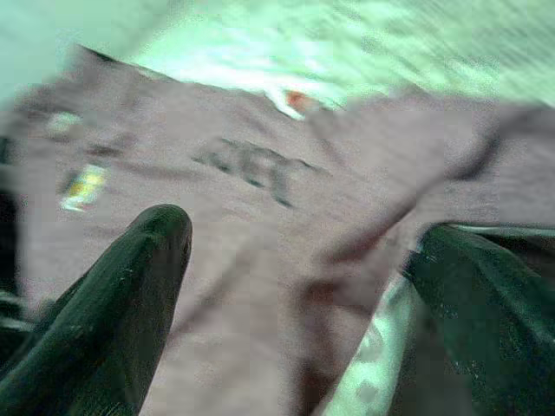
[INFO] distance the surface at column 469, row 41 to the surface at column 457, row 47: 0.01 m.
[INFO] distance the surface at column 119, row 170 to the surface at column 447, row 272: 0.52 m.
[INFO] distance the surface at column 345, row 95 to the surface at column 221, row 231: 0.19 m.
